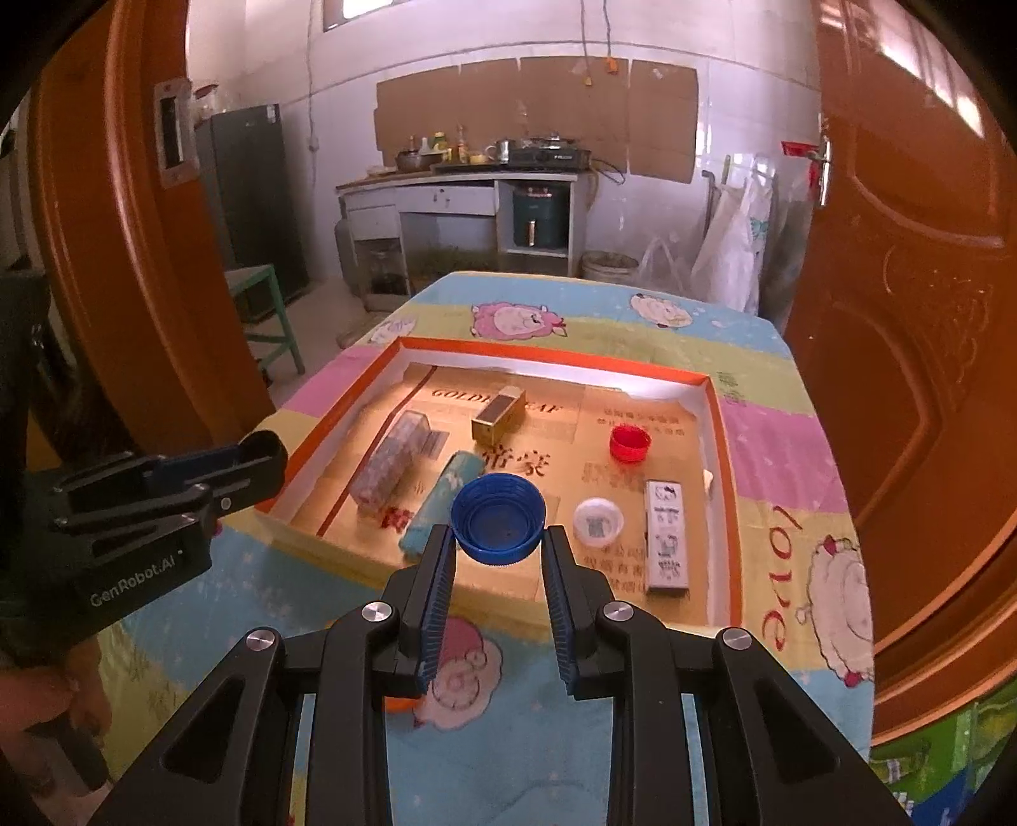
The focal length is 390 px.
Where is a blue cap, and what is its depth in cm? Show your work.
Location: (499, 511)
Edges: (450, 519), (545, 519)
Size in pixels = 545 − 450 = 95 px
True size ≈ 3.0 cm
Distance = focal length × true size / size in pixels = 390 × 3.0 / 95 = 12.3 cm
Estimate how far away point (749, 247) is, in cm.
101.9
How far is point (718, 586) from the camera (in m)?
0.193
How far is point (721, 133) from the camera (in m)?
1.263
